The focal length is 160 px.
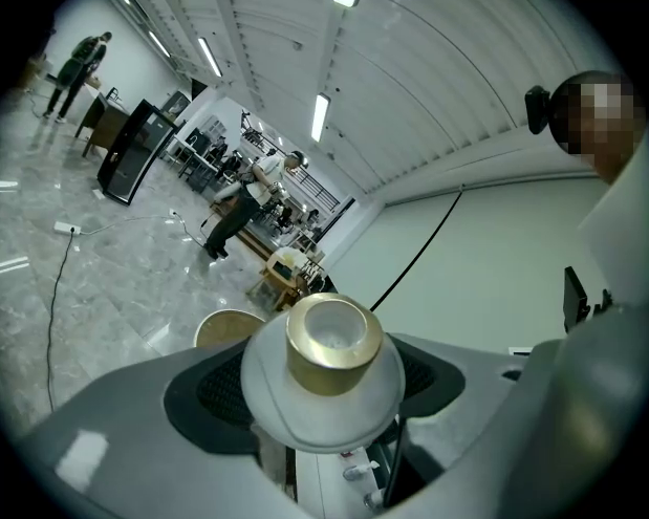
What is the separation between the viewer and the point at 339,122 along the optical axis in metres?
2.227

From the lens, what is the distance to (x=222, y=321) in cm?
75.6

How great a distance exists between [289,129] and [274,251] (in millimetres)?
3207

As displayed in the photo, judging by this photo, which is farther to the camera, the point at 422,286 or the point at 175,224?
the point at 175,224

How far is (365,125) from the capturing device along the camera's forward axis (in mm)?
1943

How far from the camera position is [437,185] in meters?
1.639

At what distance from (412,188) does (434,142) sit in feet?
2.441

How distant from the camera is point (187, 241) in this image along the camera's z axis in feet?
5.399

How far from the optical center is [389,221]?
2435mm

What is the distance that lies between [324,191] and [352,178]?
3.562 meters

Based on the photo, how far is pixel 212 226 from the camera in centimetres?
258.2

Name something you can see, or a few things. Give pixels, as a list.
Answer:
- container [324, 355]

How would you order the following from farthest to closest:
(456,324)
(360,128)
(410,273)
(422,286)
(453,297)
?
(360,128) > (410,273) > (422,286) > (453,297) > (456,324)

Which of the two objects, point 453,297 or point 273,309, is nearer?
point 453,297

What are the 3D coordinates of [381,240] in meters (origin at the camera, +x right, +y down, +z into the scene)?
(0.821, -0.275, 2.222)

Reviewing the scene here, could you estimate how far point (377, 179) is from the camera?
9.897 ft

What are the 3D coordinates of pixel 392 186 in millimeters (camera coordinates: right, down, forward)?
(1222, -1315, 2573)

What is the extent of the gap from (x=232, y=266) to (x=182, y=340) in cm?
144.1
